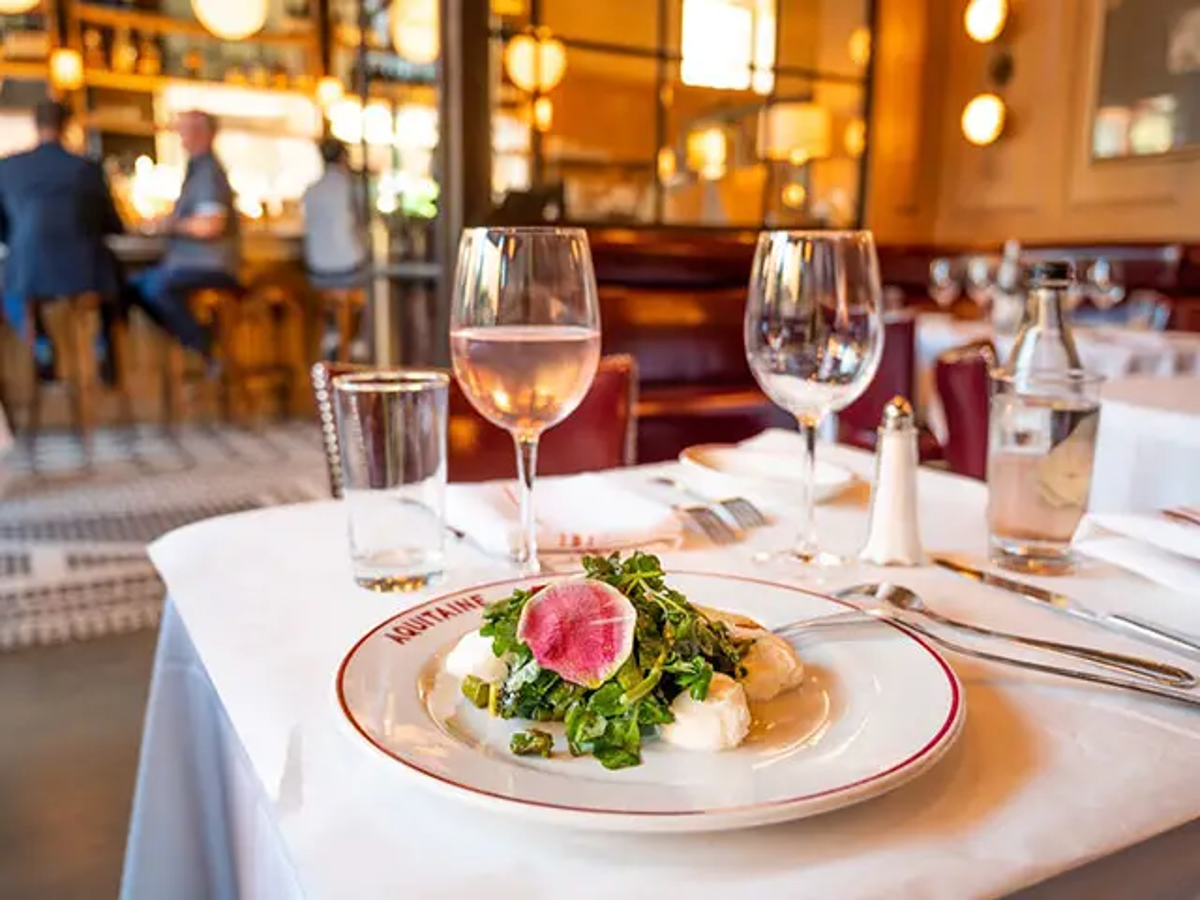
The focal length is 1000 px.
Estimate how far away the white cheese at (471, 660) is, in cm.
47.4
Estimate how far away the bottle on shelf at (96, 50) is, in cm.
672.3
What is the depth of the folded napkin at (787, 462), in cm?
98.5
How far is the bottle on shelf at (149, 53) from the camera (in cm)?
702.0
